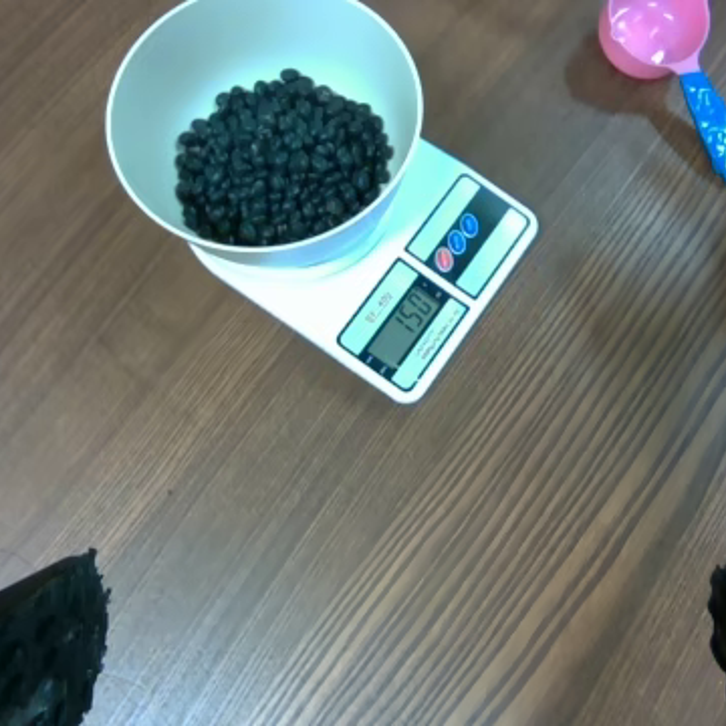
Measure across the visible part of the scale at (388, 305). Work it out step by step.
Real size ≈ 15.0 cm
Edges: (301, 333), (432, 147)
Size in the image = √((432 - 301)² + (333 - 147)²) = 228 px
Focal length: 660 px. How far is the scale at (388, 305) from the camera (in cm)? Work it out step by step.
Distance = focal length · real size / size in the image = 660 · 15.0 / 228 = 43.4 cm
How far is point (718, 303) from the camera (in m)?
0.432
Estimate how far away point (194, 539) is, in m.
0.390
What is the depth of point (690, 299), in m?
0.432
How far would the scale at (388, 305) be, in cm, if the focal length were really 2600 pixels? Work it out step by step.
Distance = focal length · real size / size in the image = 2600 · 15.0 / 228 = 171.1 cm
